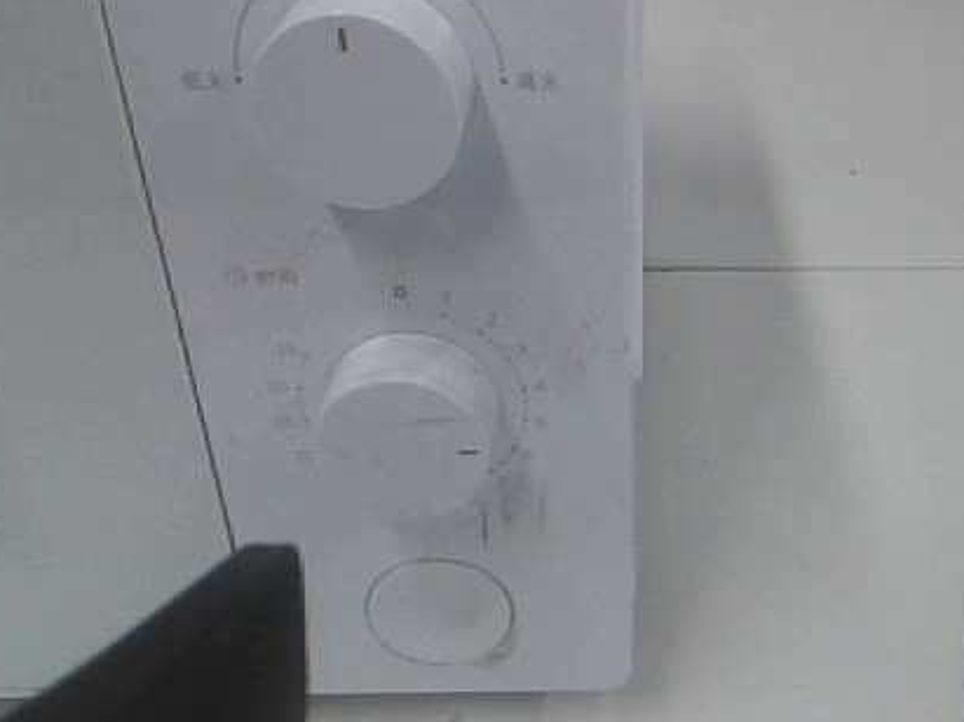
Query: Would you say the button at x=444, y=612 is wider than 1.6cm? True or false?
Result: True
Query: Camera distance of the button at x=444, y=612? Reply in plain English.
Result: From where the picture was taken, the button at x=444, y=612 is about 11.4in away.
